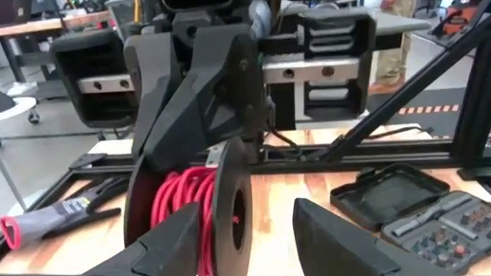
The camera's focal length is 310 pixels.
Prompt: How far apart are the jaw tips and the small black round spool at (x=231, y=201)?
Response: 1.3 cm

